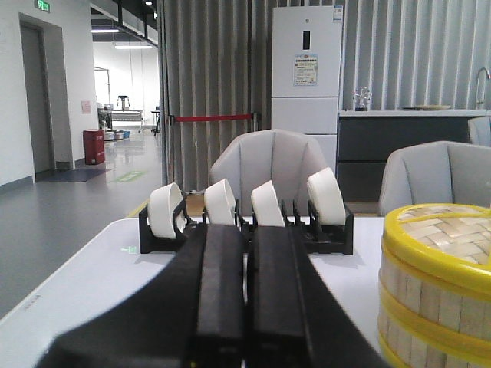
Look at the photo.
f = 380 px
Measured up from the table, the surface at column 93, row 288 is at 0.0 cm.
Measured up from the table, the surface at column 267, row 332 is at 24.2 cm.
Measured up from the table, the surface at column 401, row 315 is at 7.0 cm.
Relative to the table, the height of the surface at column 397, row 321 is 6.1 cm.
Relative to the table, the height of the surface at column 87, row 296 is 0.0 cm.
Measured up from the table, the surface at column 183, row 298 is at 24.5 cm.
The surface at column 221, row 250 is 24.7 cm above the table.
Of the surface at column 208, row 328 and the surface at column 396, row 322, the surface at column 396, row 322 is lower.
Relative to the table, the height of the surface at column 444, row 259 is 14.4 cm.
